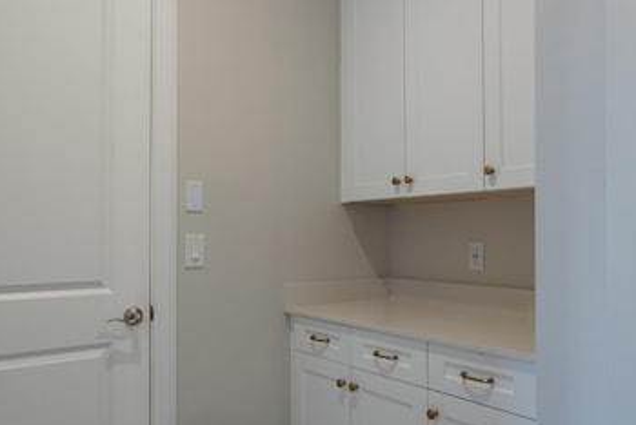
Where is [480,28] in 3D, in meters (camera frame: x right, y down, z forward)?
(0.57, -0.64, 1.92)

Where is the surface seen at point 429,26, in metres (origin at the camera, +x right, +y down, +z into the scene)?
(0.43, -0.71, 2.11)

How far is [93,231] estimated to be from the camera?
187 cm

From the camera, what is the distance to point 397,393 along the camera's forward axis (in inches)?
69.5

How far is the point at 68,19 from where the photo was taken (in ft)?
6.08

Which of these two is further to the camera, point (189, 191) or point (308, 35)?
point (308, 35)

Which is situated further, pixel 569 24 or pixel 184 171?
pixel 184 171

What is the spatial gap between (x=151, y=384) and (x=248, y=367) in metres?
0.40

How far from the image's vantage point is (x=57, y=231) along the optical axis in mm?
1801

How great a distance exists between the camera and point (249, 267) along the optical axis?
223cm

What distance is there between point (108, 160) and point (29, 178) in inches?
10.0

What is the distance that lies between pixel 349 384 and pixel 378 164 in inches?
36.5

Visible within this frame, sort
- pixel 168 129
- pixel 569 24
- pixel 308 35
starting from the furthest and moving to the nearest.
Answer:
pixel 308 35
pixel 168 129
pixel 569 24

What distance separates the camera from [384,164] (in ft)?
7.57

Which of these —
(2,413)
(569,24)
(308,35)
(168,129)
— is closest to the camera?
(569,24)

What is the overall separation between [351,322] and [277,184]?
71 centimetres

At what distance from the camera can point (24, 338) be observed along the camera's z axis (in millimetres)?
1730

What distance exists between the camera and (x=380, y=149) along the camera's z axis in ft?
7.63

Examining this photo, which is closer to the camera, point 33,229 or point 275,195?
point 33,229

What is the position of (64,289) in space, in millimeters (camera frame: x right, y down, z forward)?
(-845, 261, 1814)

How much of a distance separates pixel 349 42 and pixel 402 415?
5.32 ft

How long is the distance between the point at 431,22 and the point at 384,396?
54.9 inches

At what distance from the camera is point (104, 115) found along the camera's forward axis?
1.91 metres
